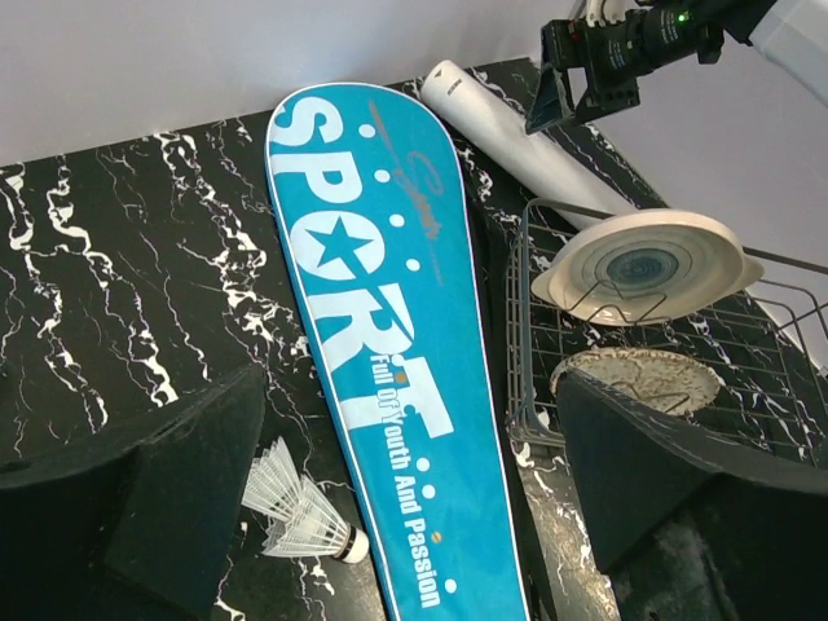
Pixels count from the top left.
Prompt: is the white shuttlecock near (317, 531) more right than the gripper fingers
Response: Nope.

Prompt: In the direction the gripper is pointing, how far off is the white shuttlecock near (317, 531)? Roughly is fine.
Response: 2in.

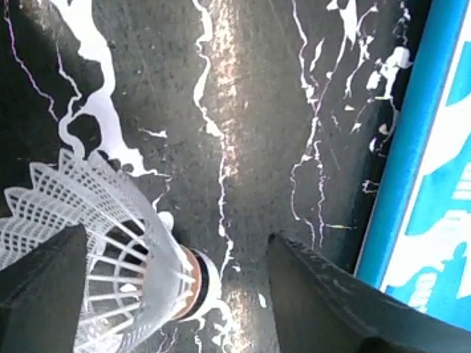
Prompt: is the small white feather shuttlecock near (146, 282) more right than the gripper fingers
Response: Nope.

